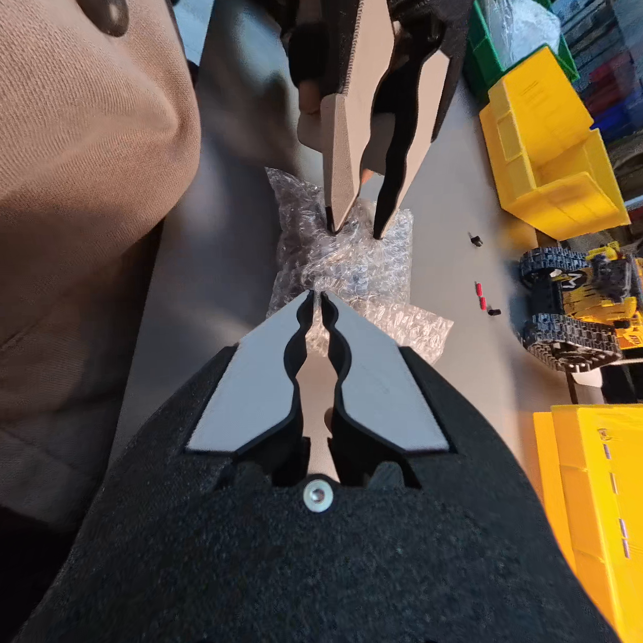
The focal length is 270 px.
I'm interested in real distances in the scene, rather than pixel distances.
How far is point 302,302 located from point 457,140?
432 millimetres

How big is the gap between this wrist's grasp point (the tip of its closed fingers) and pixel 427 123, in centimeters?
12.1

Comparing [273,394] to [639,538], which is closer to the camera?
[273,394]

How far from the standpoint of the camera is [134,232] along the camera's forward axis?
0.120 meters

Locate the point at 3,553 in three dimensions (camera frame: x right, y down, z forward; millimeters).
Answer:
(-119, 87, 101)

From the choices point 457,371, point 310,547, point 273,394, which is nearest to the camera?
point 310,547

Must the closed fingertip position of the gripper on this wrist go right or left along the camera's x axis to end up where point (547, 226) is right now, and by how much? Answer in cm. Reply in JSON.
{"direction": "right", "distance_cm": 42.0}

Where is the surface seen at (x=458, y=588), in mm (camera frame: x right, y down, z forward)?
(21, 41, 41)

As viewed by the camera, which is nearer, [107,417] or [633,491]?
[107,417]

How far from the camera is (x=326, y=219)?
0.524ft

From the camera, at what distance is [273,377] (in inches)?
3.26

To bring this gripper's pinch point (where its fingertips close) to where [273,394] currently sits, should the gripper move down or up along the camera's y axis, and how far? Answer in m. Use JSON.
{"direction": "down", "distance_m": 0.035}

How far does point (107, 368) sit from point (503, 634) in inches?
6.08

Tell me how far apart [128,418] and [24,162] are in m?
0.099

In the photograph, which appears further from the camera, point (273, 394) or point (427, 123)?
point (427, 123)

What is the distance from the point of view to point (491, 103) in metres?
0.434

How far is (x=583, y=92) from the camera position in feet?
11.915

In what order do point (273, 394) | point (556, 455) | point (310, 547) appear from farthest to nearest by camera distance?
point (556, 455), point (273, 394), point (310, 547)

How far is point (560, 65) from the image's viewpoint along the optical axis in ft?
1.512

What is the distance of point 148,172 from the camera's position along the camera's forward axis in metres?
0.118

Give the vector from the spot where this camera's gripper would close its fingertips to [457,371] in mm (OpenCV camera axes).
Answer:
(137, 65, 119)

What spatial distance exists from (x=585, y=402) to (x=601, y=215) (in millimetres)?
319

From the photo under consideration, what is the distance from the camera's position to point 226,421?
69 millimetres

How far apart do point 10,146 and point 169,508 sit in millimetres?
96

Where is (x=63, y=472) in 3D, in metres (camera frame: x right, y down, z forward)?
(-0.108, 0.063, 0.113)

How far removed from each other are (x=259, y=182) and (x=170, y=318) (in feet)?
0.368

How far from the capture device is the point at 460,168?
382 mm
